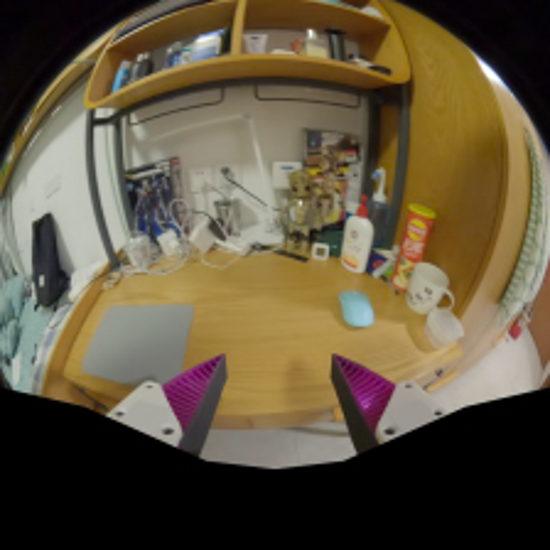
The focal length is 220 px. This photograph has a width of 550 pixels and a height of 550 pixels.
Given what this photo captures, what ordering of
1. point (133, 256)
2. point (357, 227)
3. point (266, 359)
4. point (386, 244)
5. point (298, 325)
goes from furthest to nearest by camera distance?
1. point (386, 244)
2. point (133, 256)
3. point (357, 227)
4. point (298, 325)
5. point (266, 359)

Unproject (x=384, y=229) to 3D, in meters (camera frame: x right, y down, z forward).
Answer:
(0.335, -0.138, 0.593)

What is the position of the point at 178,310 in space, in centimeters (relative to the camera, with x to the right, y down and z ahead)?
(-21.6, 8.0, 43.8)

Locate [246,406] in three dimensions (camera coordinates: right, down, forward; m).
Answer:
(-0.043, 0.197, 0.275)

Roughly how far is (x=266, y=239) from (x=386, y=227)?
380mm

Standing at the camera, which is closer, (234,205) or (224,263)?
(224,263)

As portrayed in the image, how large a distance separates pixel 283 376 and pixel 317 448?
0.80 metres

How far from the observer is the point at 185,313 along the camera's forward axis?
0.43m

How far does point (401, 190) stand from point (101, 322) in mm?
876

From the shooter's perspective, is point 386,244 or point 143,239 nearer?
point 143,239

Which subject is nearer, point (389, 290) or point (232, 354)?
point (232, 354)

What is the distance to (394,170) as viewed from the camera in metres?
0.53

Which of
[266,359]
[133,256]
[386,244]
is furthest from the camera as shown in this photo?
[386,244]

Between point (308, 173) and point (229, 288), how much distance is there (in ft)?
1.28

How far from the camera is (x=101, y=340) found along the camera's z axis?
347 mm

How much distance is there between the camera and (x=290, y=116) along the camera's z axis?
55.3 cm

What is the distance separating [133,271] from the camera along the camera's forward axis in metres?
0.56

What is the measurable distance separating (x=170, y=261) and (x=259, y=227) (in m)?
0.32

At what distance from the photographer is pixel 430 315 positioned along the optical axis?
35.6 cm

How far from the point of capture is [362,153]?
0.57m

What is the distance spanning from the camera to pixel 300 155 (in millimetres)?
637

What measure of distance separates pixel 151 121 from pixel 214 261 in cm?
56.1

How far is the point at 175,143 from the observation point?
0.56m
